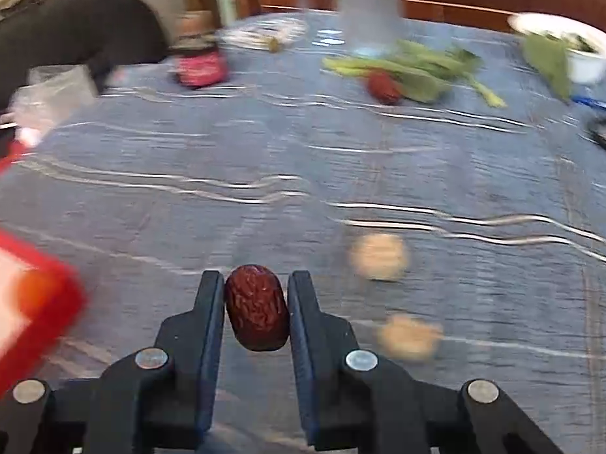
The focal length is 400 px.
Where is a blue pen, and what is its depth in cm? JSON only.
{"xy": [581, 99], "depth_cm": 31.0}
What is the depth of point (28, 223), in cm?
29.9
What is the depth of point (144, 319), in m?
0.207
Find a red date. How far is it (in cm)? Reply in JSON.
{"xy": [255, 302], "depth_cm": 11.6}
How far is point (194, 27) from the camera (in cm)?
42.4
